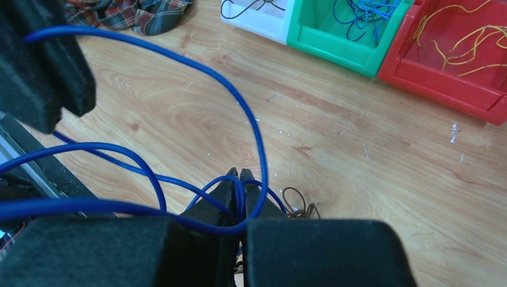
Moving straight along its axis, the tool tip reaches the level of the plaid shirt at (152,16) after 15.4 inches.
Moving straight along its axis, the tool tip reaches the level of the white bin at (266,22) after 10.4 inches.
Moving straight along its axis, the tool tip reaches the level of the glossy red plastic bin at (472,92) after 4.3 inches.
Moving straight along its axis, the tool tip reaches the level of the green bin at (317,34) after 8.5 inches.
Compared with the jaws, the glossy red plastic bin at (472,92) is off to the right.
With the gripper as reference, the green bin at (317,34) sits to the right.
